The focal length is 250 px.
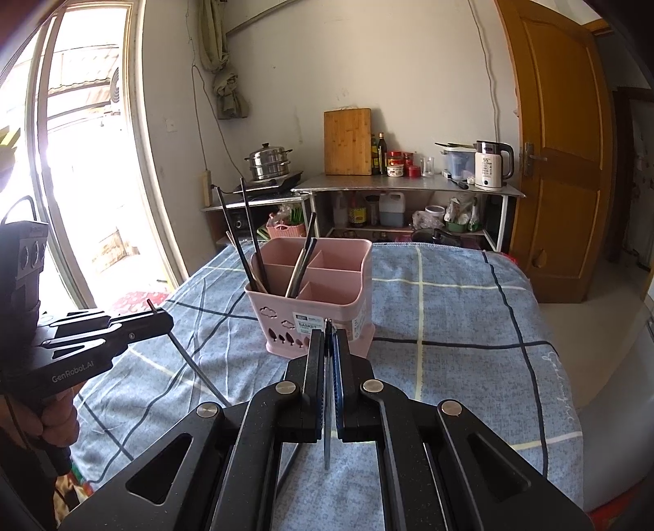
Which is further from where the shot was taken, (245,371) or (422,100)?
(422,100)

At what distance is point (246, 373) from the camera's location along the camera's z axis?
0.316 meters

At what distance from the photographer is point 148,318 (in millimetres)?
155

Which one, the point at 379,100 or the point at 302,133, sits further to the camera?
the point at 302,133

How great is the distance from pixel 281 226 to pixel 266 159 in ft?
1.376

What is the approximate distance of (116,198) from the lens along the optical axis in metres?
2.360

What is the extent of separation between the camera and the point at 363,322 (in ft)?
0.981

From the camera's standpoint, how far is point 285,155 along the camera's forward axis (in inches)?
55.35

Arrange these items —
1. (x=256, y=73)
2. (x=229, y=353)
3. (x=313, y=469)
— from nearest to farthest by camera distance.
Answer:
(x=313, y=469)
(x=229, y=353)
(x=256, y=73)

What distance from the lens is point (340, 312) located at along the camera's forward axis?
0.261 metres

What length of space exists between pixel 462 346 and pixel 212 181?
65.86 inches

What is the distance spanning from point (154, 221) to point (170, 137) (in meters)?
0.512

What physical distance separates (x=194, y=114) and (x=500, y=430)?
6.151 feet

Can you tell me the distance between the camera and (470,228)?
134.7 centimetres

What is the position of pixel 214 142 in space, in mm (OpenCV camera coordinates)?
(-752, -899, 1422)

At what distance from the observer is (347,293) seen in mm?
299

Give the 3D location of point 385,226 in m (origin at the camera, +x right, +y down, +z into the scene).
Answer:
(0.382, -0.305, 1.547)
